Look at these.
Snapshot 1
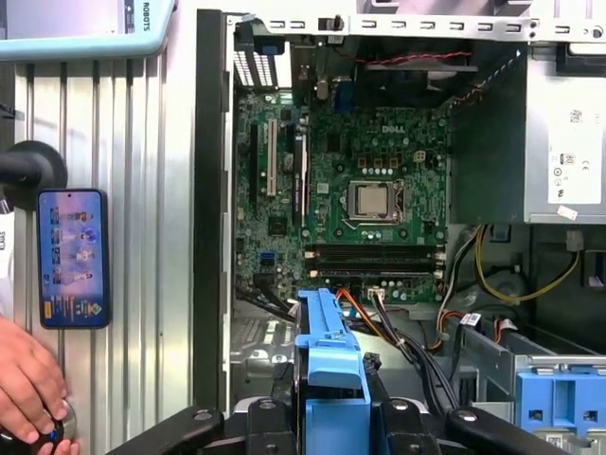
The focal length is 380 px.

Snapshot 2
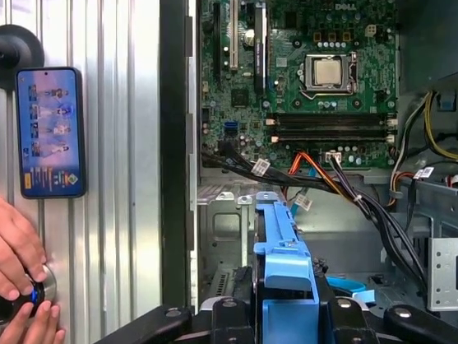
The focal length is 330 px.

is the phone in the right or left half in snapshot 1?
left
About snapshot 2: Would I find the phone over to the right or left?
left
